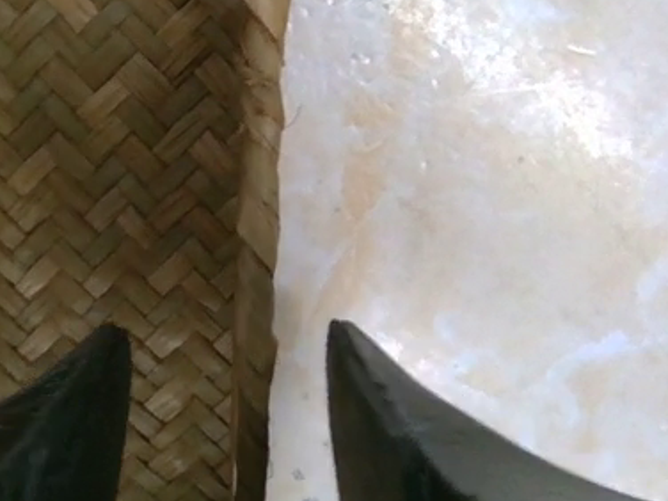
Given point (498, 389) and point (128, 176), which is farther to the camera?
point (498, 389)

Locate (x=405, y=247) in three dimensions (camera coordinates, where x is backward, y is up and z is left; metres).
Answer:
(-0.172, 0.001, -0.015)

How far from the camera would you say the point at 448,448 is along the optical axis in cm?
8.8

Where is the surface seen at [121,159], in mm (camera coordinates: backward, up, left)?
(-159, 19, 45)

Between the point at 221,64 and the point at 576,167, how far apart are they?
0.080 meters

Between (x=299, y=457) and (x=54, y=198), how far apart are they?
0.267 ft

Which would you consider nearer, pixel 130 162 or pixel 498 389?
pixel 130 162

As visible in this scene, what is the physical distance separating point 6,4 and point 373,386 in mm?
107

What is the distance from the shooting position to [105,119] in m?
0.156

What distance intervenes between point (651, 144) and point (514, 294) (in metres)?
0.043

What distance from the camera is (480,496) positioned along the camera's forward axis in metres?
0.072

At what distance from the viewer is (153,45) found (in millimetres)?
155

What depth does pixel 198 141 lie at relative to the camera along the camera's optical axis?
0.525 ft

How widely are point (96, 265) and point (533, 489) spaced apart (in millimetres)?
114

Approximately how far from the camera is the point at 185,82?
0.157m

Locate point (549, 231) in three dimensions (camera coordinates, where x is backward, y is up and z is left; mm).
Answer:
(-176, 4, -47)

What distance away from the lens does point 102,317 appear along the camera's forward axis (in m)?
0.166

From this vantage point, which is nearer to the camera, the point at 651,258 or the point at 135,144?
the point at 135,144

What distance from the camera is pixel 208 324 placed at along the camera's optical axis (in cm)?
16.9

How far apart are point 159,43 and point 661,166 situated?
112 millimetres

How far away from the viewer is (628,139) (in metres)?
0.173
